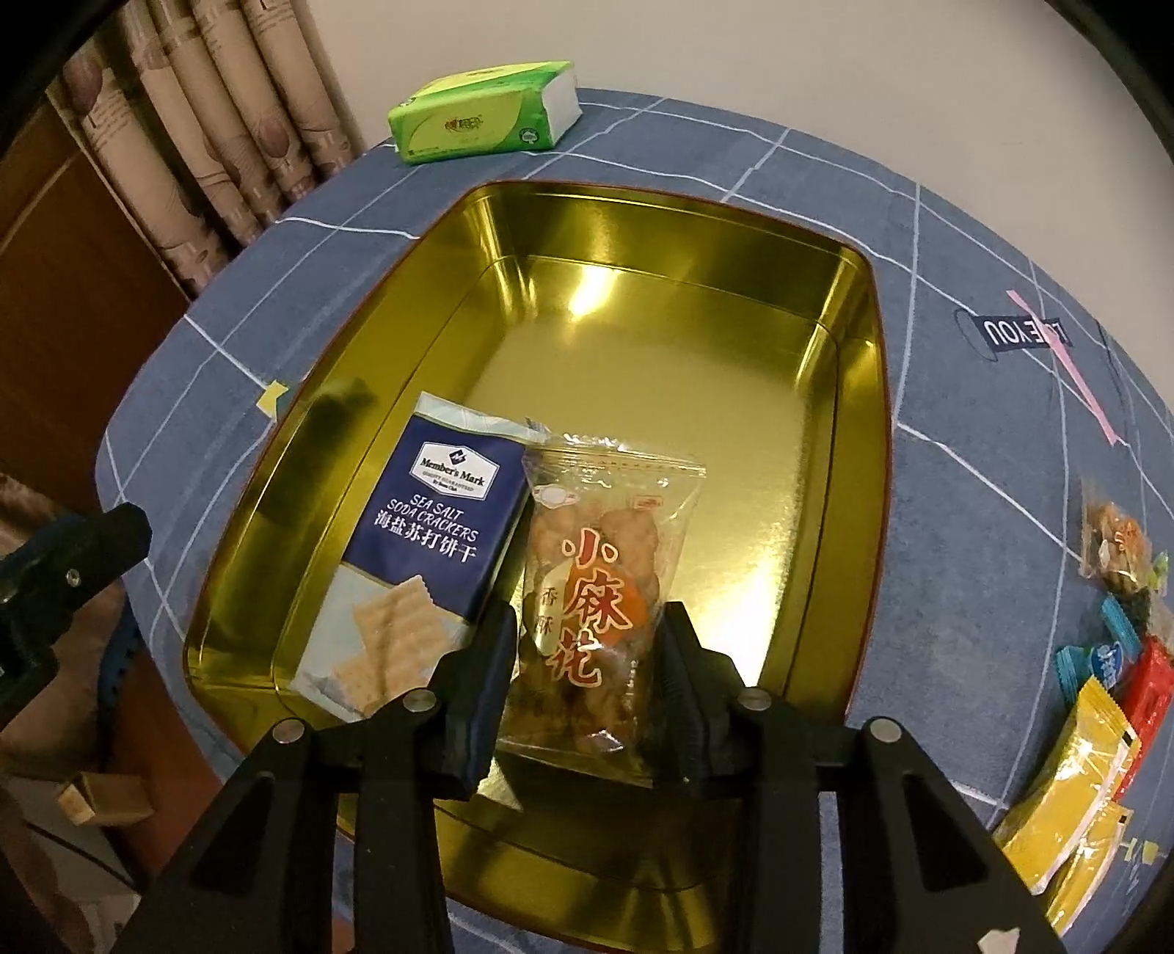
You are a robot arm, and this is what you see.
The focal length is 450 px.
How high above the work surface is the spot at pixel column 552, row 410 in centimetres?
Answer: About 0.0cm
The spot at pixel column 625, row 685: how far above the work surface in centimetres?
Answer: About 3.1cm
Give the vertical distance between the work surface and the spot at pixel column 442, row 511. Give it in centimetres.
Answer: About 1.8cm
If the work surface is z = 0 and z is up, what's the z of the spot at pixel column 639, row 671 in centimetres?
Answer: About 3.0cm
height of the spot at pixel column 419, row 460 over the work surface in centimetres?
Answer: About 1.9cm
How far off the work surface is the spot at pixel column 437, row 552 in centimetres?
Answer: About 1.8cm
